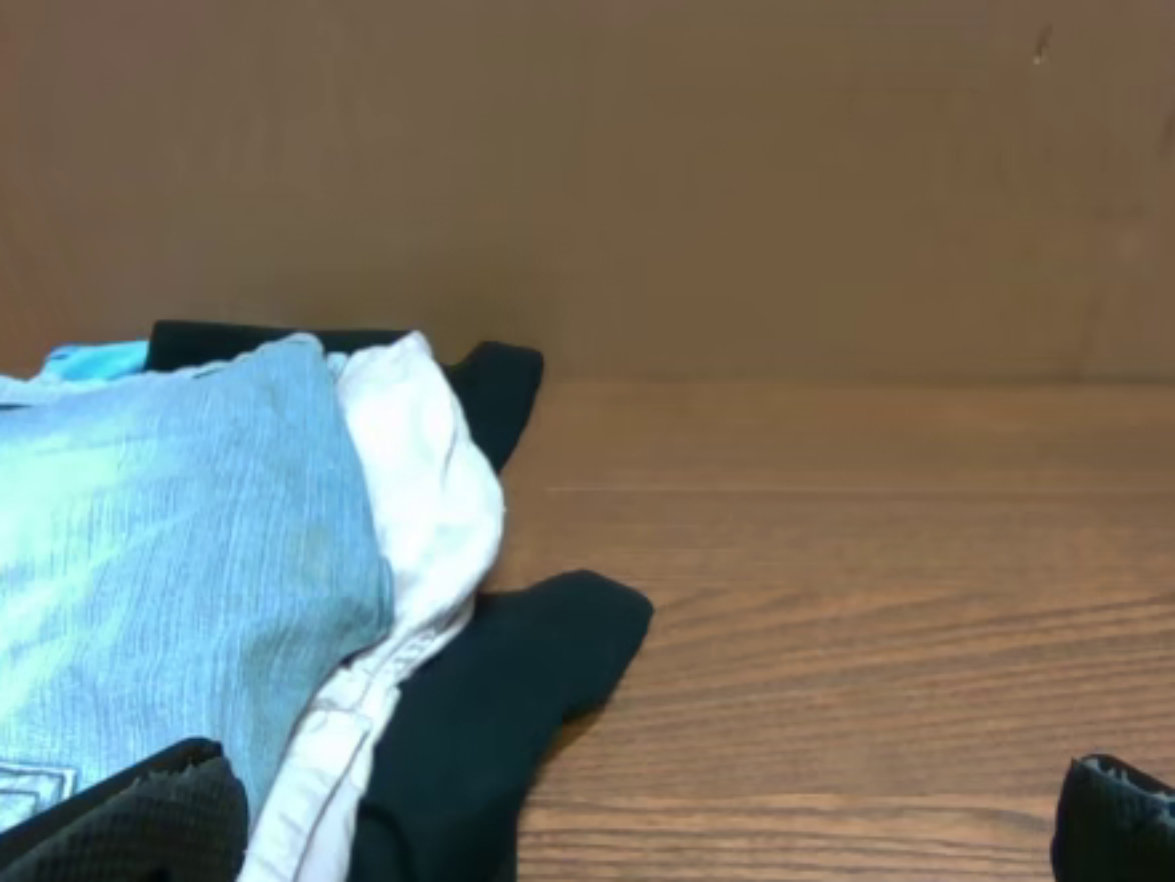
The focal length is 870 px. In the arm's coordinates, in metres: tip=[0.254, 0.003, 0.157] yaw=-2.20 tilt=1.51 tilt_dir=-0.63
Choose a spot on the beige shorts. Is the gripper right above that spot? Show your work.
Beige shorts: pixel (422, 494)
Going straight down, the gripper lands: below the picture
Error right in the picture ~ -0.093 m
Error up in the picture ~ 0.252 m
Picture right, in the arm's axes = (cos(yaw), sin(yaw)) = (cos(-2.20), sin(-2.20)) = (-0.589, -0.808)
Picture up, in the arm's axes = (-sin(yaw), cos(yaw)) = (0.808, -0.589)
Move = error right * picture right + error up * picture up = -0.093 * (-0.589, -0.808) + 0.252 * (0.808, -0.589) = (0.258, -0.073) m
Target = tip + move = (0.254, 0.003) + (0.258, -0.073) = (0.512, -0.070) m
Length of the move = sqrt(0.258**2 + (-0.073)**2) = 0.268 m
Lined up (within 0.02 m)? 0.268 >= 0.02, so no
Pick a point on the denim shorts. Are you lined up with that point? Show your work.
Denim shorts: pixel (35, 587)
Going straight down, the gripper lands: below the picture
Error right in the picture ~ -0.194 m
Error up in the picture ~ 0.157 m
Picture right, in the arm's axes = (cos(yaw), sin(yaw)) = (cos(-2.20), sin(-2.20)) = (-0.589, -0.808)
Picture up, in the arm's axes = (-sin(yaw), cos(yaw)) = (0.808, -0.589)
Move = error right * picture right + error up * picture up = -0.194 * (-0.589, -0.808) + 0.157 * (0.808, -0.589) = (0.241, 0.064) m
Target = tip + move = (0.254, 0.003) + (0.241, 0.064) = (0.495, 0.067) m
Length of the move = sqrt(0.241**2 + 0.064**2) = 0.249 m
Lined up (within 0.02 m)? 0.249 >= 0.02, so no
